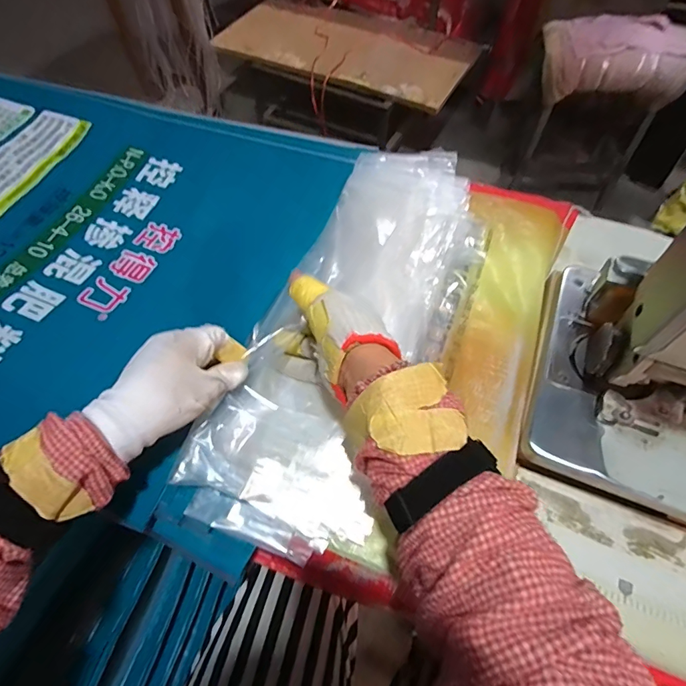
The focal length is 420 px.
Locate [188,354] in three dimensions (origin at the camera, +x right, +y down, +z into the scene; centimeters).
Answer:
(-12.1, 0.9, 33.1)

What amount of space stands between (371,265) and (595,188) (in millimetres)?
1707

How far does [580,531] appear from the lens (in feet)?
1.26

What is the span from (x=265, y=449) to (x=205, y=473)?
0.05 m

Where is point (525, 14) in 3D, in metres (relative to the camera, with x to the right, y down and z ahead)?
(0.727, -1.311, 1.685)

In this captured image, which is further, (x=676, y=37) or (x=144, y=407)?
(x=676, y=37)

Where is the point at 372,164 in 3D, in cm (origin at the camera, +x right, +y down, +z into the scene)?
(3.7, -22.6, 53.4)

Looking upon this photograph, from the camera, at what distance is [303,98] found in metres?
1.83

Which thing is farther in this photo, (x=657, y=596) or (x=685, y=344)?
(x=657, y=596)

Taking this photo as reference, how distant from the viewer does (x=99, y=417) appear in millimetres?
296

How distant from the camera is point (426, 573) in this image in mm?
254

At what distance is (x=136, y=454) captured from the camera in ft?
1.01

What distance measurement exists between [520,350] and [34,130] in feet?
2.37

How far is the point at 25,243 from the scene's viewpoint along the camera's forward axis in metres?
0.50

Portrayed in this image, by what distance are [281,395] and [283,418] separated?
23 mm

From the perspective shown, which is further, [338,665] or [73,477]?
[338,665]

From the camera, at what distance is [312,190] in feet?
1.73

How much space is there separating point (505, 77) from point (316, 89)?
811 millimetres

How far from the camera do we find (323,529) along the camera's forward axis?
1.161 feet

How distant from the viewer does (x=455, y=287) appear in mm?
484

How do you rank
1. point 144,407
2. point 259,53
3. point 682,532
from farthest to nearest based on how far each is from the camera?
point 259,53 → point 682,532 → point 144,407

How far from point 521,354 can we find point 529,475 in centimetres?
12.2

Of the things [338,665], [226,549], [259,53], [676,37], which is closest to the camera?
[226,549]
